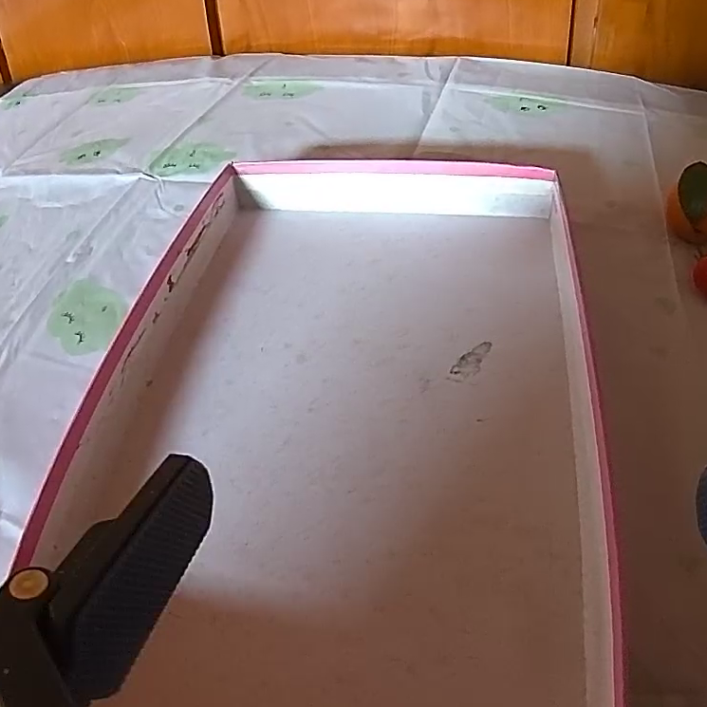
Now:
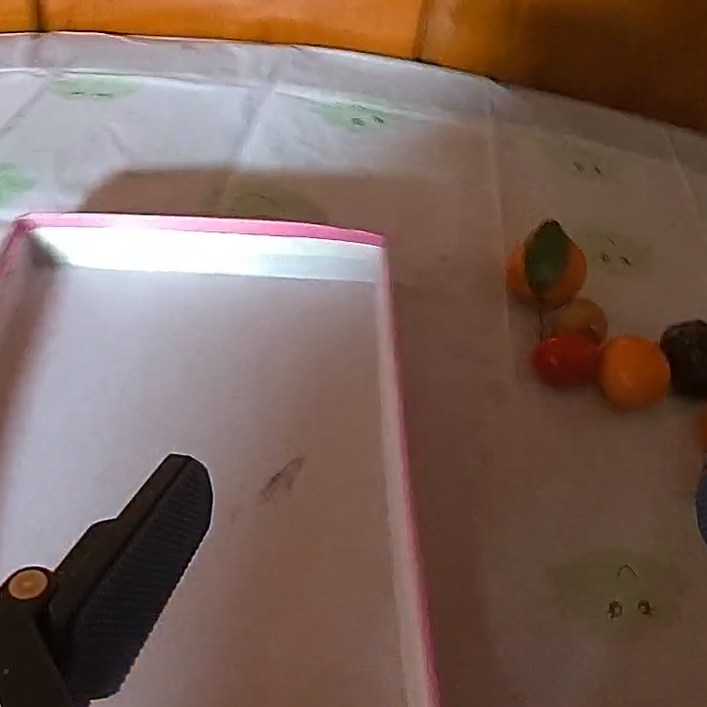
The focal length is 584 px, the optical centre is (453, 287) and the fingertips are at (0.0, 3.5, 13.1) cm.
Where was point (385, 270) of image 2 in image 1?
[561, 202]
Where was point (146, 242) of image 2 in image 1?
[348, 183]
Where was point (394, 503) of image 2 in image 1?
[575, 377]
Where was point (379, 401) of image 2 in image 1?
[559, 302]
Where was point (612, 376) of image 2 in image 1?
out of view
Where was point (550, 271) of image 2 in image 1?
[703, 204]
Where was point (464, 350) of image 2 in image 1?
[634, 272]
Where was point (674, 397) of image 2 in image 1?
out of view
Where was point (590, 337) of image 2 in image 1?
out of view
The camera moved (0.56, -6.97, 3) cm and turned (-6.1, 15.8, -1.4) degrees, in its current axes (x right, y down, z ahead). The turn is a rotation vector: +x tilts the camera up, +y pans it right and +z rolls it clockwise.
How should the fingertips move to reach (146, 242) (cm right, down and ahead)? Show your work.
In image 1: (348, 183)
Lens distortion: significant, but it mostly cancels in the depth
With the camera's turn undone = (348, 183) rotated by (6.1, -15.8, 1.4) degrees = (166, 99)
Disparity in y = 99 - 242 = -143 px
Pixels from centre = 99 - 287 = -188 px
Depth = (focal length × move down - pixels from centre × move ahead) / disparity = (584 × (-6.97) - (-188) × 3) / (-143) = (-4070.48 - (-564)) / (-143) = -3506.48 / (-143) = 24.5 cm
Right of the camera ≈ -14.3 cm
Down from the camera ≈ -2.1 cm
From the fingertips = (right, down, depth) - fingertips = (-14.3, -2.1, 24.5) - (0.0, 3.5, 13.1) = (-14.3, -5.6, 11.4) cm
Between the fingers? no
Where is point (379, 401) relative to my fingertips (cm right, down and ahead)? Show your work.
In image 1: (559, 302)
Lens distortion: small
With the camera's turn undone = (559, 302) rotated by (6.1, -15.8, 1.4) degrees = (397, 240)
Disparity in y = 240 - 401 = -161 px
Pixels from centre = 240 - 287 = -47 px
Depth = (focal length × move down - pixels from centre × move ahead) / disparity = (584 × (-6.97) - (-47) × 3) / (-161) = (-4070.48 - (-141)) / (-161) = -3929.48 / (-161) = 24.4 cm
Right of the camera ≈ -3.2 cm
Down from the camera ≈ 4.9 cm
From the fingertips = (right, down, depth) - fingertips = (-3.2, 4.9, 24.4) - (0.0, 3.5, 13.1) = (-3.2, 1.4, 11.3) cm
Between the fingers? no
